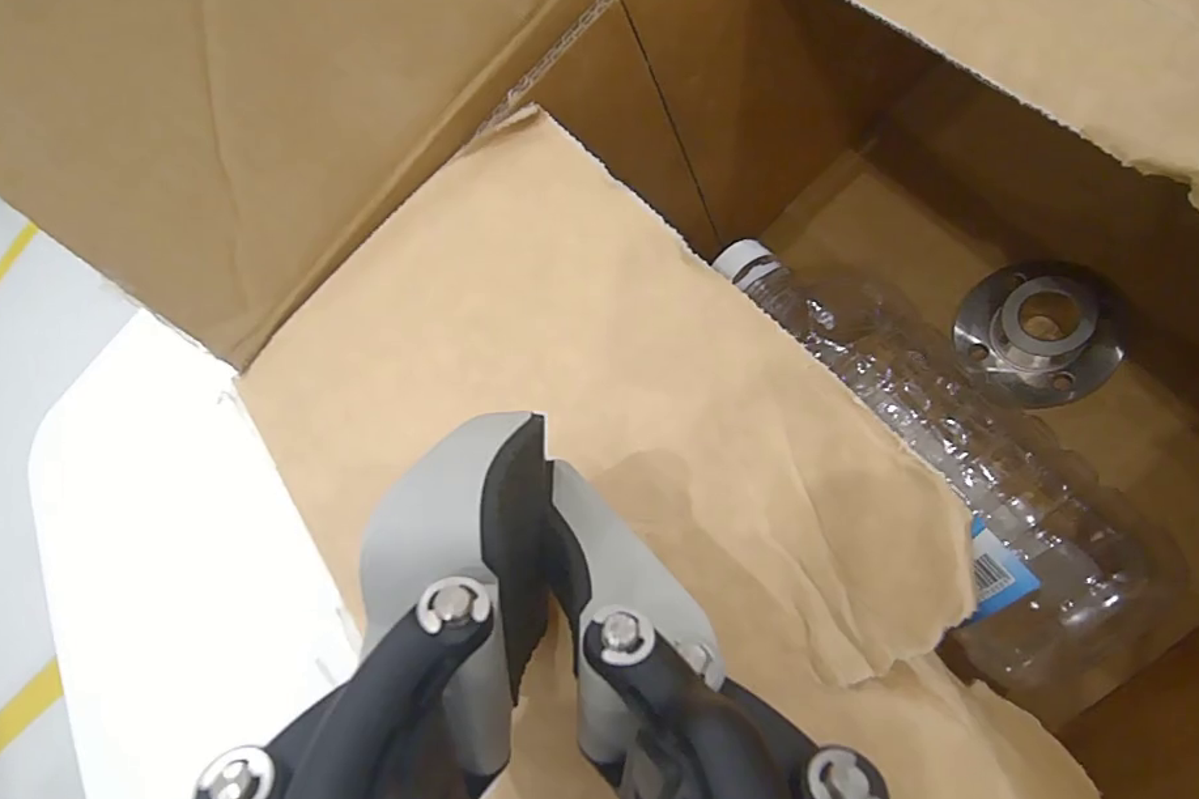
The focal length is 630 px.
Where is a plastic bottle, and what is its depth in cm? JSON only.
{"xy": [1071, 585], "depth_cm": 17.3}
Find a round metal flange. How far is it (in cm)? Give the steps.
Location: (1036, 335)
Endpoints: (1021, 262), (1051, 406)
Size in pixels = sqrt((1051 - 1021)^2 + (406 - 262)^2) = 147 px
Physical size ≈ 5.5 cm
Distance = focal length * physical size / size in pixels = 630 * 5.5 / 147 = 23.6 cm
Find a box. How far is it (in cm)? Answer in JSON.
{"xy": [205, 81], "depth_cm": 15.1}
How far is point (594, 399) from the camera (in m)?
0.14
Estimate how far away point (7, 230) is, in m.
1.99
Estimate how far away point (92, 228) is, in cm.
16.5
